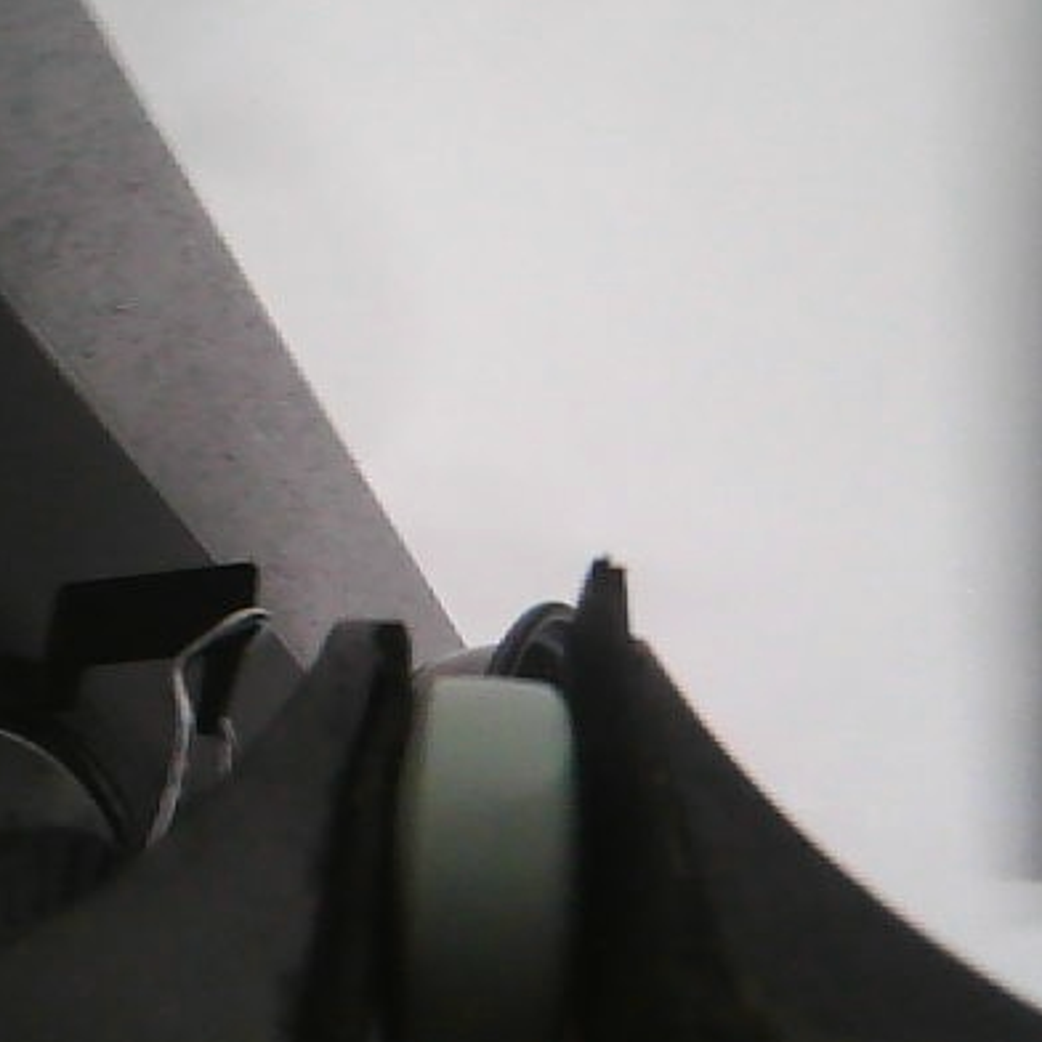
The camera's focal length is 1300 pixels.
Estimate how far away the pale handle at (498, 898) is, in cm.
9.5
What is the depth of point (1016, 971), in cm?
91.0
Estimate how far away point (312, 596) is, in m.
0.475
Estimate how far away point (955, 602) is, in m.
0.562
